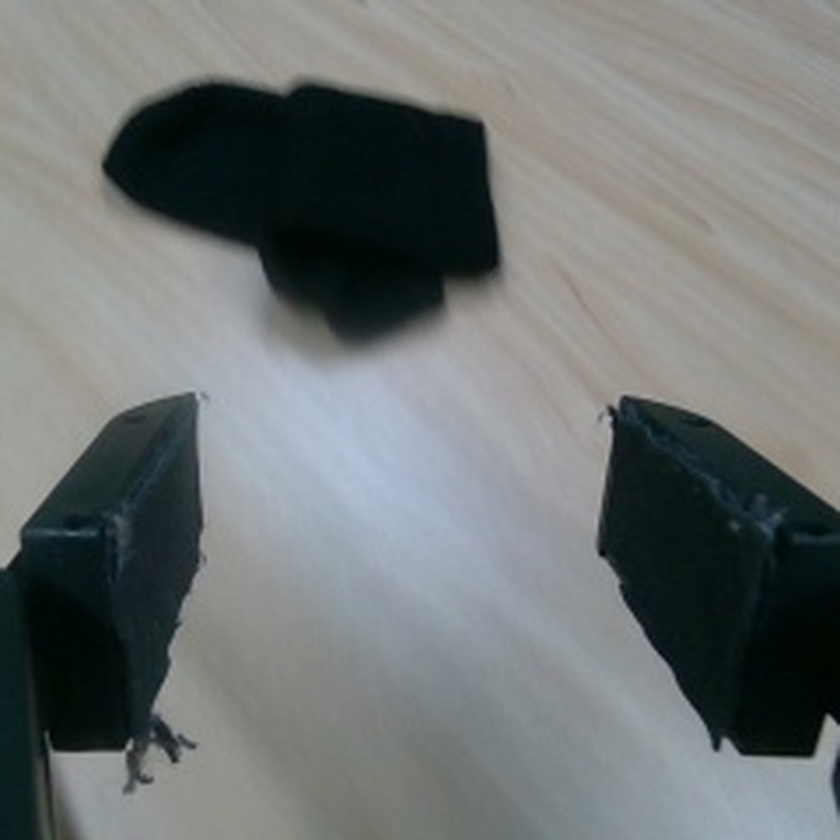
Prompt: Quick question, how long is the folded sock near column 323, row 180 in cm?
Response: about 14 centimeters

